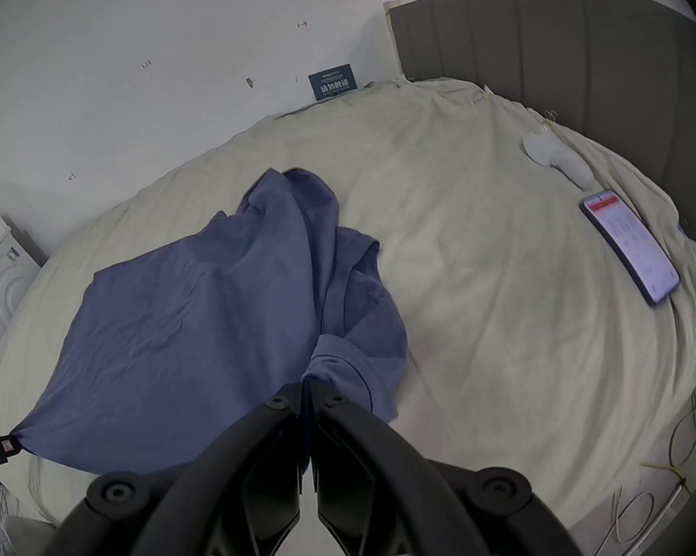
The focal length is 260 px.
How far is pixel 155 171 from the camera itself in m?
0.883

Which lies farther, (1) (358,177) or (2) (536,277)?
(1) (358,177)

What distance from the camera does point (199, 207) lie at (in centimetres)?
46.6

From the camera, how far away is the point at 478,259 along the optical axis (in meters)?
0.248

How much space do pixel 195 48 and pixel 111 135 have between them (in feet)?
1.708

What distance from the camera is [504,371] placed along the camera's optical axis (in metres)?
0.180

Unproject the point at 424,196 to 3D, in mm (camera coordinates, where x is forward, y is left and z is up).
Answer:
(317, -99, 101)

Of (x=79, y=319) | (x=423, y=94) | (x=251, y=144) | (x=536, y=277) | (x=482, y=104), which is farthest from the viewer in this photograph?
(x=251, y=144)

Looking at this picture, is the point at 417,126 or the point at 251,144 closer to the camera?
the point at 417,126

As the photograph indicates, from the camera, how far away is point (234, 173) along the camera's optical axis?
0.529 metres

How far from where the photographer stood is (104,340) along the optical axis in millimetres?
274

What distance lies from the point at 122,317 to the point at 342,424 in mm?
398

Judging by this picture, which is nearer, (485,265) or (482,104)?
(485,265)

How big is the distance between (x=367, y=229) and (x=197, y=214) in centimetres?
35.4

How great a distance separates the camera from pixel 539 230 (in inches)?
9.74

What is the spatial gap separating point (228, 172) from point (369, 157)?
354mm

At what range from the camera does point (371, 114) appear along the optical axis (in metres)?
0.545

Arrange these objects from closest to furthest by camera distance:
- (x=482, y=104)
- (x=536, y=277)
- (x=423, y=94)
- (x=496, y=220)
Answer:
1. (x=536, y=277)
2. (x=496, y=220)
3. (x=482, y=104)
4. (x=423, y=94)

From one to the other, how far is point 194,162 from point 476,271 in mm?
935

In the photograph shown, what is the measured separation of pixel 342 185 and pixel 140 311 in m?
0.348

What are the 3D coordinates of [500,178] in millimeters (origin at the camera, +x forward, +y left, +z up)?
(308, -210, 131)

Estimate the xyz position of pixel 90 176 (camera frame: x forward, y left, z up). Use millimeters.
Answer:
(757, 1182, 474)

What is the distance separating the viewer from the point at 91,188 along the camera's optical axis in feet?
2.612
